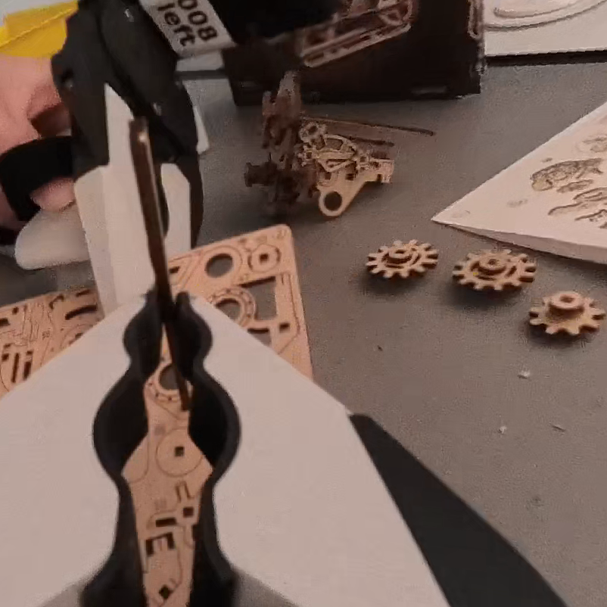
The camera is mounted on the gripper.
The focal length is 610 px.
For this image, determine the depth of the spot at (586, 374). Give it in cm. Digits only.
22.9
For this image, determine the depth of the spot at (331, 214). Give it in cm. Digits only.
34.2
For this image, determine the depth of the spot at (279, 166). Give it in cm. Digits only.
33.6
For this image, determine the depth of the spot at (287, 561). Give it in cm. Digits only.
7.1
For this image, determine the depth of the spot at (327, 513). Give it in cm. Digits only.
7.9
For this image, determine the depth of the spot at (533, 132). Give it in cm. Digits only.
37.6
